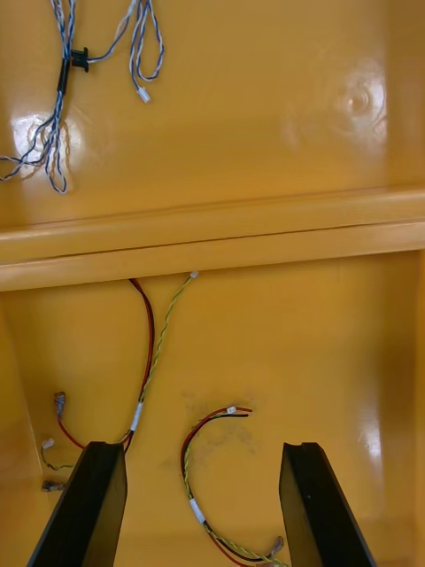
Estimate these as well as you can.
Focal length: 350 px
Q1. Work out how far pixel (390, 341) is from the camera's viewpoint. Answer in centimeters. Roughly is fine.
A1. 25

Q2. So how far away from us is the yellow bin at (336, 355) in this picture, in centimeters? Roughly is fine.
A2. 26

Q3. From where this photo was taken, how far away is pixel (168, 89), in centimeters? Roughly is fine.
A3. 22

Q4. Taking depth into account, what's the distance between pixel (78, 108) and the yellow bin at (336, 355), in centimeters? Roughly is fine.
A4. 25

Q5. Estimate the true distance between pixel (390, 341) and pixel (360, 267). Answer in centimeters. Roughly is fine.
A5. 6

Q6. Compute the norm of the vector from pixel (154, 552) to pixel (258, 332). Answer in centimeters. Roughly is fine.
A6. 21

